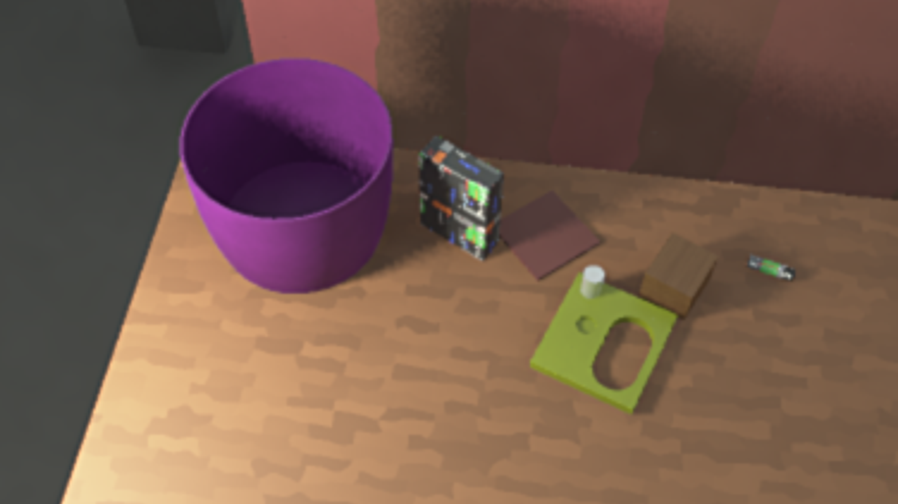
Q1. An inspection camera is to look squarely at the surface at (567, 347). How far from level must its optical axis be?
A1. 90 deg

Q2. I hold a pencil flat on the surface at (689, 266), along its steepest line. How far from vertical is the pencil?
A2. 90 deg

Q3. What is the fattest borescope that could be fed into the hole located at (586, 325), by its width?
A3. 0.9 inches

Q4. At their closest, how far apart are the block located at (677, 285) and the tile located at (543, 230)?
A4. 2.7 inches

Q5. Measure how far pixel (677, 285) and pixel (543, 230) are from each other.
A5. 6.6 inches

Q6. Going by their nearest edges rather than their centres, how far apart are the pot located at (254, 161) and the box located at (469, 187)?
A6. 1.1 inches

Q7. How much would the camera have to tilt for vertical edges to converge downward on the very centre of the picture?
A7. 34 deg

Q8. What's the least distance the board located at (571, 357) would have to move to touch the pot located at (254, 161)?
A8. 8.1 inches

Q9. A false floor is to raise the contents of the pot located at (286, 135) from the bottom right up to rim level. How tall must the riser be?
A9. 6.2 inches

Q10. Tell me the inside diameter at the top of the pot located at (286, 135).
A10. 8.3 inches

